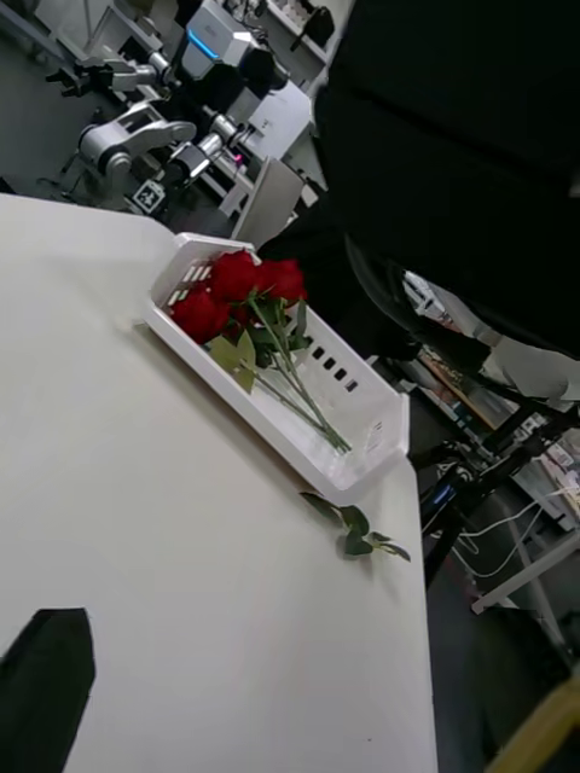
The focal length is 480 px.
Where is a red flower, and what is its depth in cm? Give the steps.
Pixel: (199, 315)
Edge pixels: (186, 298), (219, 331)
Apparent size = sqrt((219 - 186)^2 + (331 - 298)^2) = 47 px
True size: about 6.0 cm
Depth = focal length * true size / apparent size = 480 * 6.0 / 47 = 61.3 cm
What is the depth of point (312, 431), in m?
0.686
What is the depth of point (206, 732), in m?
0.277
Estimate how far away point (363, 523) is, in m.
0.589
